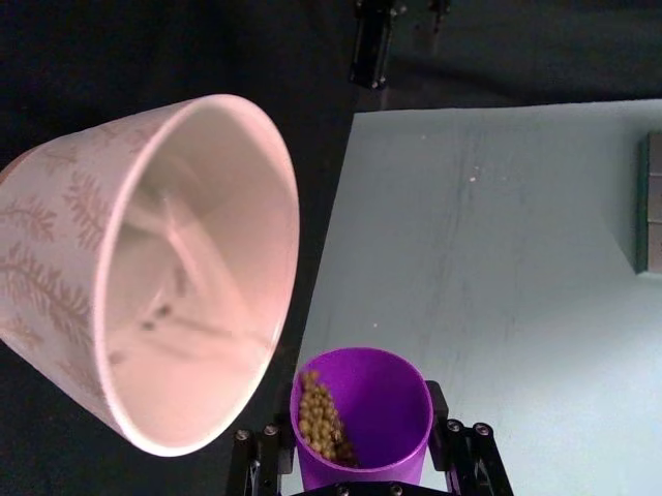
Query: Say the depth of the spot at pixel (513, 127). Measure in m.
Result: 0.819 m.
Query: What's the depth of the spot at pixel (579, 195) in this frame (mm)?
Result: 754 mm.
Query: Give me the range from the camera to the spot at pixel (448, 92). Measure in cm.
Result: 76.1 cm.
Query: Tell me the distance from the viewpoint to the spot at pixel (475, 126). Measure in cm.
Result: 83.8 cm.
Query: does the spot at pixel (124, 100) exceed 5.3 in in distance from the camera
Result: Yes.
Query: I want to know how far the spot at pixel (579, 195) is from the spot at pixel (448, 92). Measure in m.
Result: 0.312 m.
